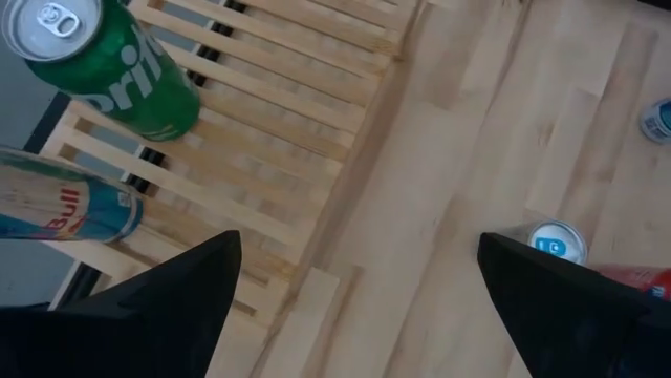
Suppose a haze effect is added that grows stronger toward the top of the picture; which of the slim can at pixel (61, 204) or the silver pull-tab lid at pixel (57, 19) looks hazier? The silver pull-tab lid.
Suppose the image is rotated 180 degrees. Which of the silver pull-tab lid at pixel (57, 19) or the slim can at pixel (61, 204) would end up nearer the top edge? The slim can.
